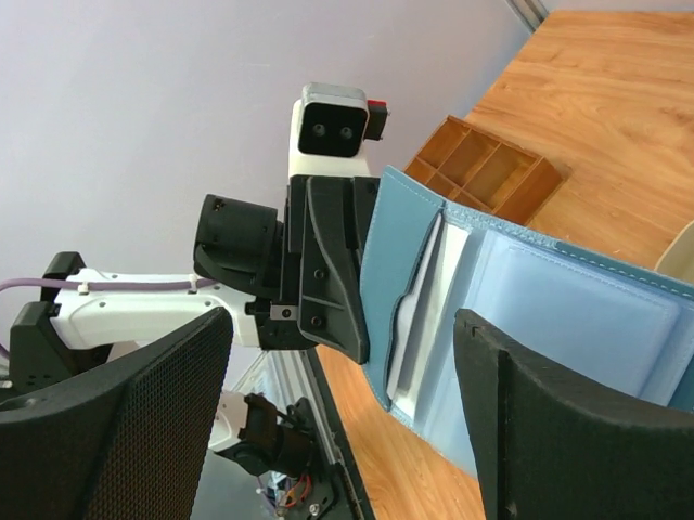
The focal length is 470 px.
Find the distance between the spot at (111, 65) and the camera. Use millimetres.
678 mm
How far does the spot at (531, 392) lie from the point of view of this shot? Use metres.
0.082 m
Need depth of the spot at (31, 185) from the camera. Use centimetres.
71.6 cm
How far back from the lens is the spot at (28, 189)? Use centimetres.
71.7 cm
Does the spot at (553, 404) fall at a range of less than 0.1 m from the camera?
yes
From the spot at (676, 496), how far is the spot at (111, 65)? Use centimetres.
79.5 cm
